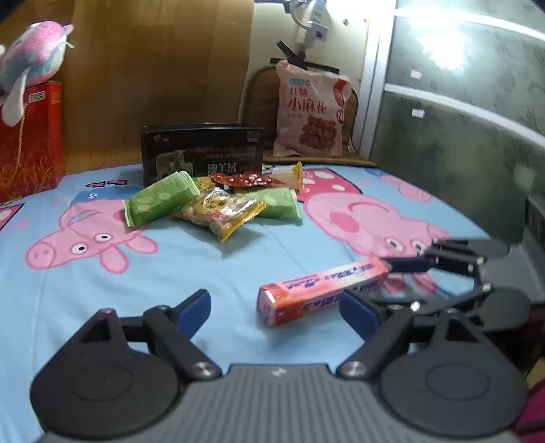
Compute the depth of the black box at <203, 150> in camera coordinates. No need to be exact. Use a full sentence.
The black box at <203, 150> sits 37 centimetres from the camera.
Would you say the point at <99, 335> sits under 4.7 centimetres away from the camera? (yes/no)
No
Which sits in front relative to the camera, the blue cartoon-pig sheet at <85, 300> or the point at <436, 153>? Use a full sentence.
Of the blue cartoon-pig sheet at <85, 300> and the point at <436, 153>, the one in front from the camera's view is the blue cartoon-pig sheet at <85, 300>.
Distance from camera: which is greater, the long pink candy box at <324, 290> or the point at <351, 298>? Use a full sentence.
Between the long pink candy box at <324, 290> and the point at <351, 298>, the greater distance from the camera belongs to the long pink candy box at <324, 290>.
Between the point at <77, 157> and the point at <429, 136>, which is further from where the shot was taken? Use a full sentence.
Comparing how far the point at <429, 136> and the point at <77, 157> are from the camera, the farther is the point at <429, 136>.
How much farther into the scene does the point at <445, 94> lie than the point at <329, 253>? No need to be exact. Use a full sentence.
The difference in camera distance, the point at <445, 94> minus the point at <329, 253>, is 23 centimetres.
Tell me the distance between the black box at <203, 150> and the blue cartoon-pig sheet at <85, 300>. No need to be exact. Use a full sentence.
distance from the black box at <203, 150> to the blue cartoon-pig sheet at <85, 300> is roughly 28 centimetres
